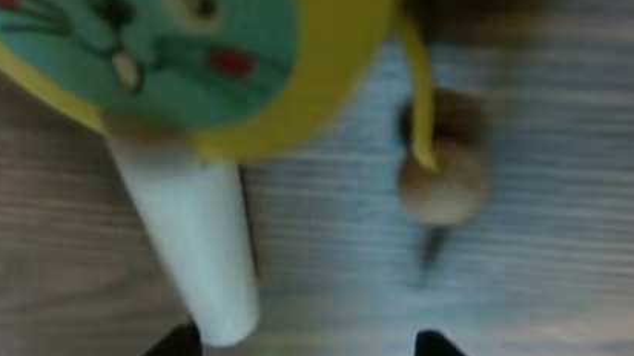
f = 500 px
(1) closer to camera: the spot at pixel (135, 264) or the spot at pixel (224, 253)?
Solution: spot at pixel (224, 253)
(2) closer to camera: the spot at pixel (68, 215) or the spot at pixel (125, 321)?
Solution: spot at pixel (68, 215)
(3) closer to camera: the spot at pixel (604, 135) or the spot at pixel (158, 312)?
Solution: spot at pixel (604, 135)
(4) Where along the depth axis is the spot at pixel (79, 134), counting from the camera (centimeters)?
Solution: 7.9
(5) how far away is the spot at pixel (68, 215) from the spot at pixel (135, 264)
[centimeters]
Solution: 1.9
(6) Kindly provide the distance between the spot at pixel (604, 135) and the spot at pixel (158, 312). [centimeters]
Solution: 10.8
